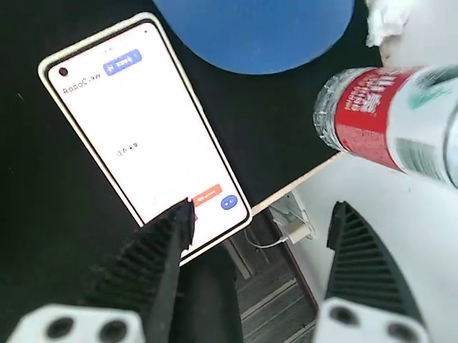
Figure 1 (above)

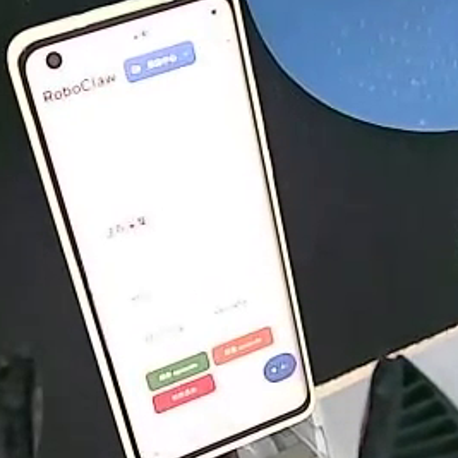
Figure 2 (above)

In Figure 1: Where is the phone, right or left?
Left.
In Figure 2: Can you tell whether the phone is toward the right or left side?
Left.
